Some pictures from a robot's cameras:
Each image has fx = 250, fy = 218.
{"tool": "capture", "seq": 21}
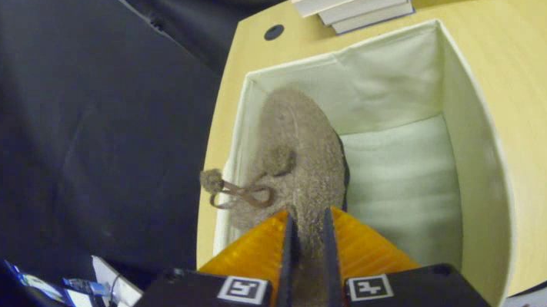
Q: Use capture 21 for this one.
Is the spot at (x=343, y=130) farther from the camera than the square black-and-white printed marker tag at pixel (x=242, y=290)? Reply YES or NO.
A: YES
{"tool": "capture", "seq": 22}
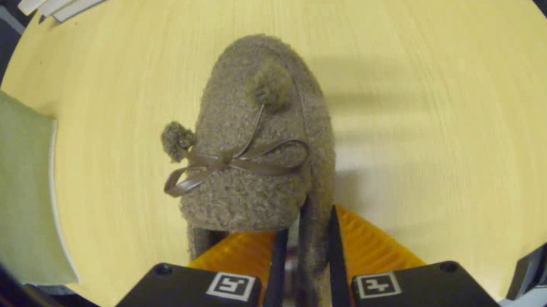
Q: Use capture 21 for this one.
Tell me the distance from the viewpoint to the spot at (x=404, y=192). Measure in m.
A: 0.275 m
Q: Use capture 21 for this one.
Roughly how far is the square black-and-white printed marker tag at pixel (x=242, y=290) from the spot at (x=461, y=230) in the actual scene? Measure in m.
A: 0.267 m
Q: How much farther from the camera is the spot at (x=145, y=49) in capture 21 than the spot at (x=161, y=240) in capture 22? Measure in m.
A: 0.479 m
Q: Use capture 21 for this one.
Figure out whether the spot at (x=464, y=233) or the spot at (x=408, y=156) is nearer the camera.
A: the spot at (x=464, y=233)
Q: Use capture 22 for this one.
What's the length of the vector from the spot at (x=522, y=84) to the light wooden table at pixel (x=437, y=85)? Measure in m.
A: 0.126 m
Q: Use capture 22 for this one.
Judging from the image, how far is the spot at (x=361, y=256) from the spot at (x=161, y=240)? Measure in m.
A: 0.176 m
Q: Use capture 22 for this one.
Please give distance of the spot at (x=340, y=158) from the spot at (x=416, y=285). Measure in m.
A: 0.133 m
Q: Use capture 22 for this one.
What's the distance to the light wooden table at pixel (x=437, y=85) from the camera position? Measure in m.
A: 0.182 m
